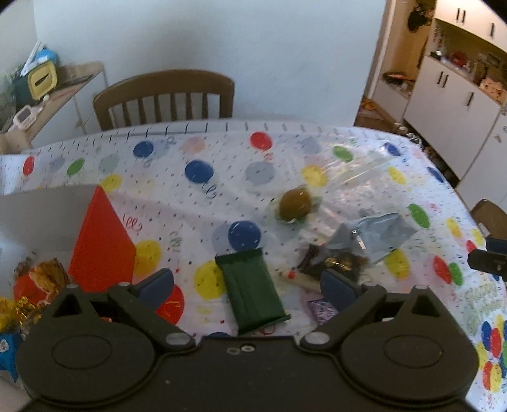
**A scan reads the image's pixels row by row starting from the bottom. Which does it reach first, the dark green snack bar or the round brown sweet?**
the dark green snack bar

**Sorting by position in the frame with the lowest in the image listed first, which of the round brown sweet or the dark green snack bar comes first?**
the dark green snack bar

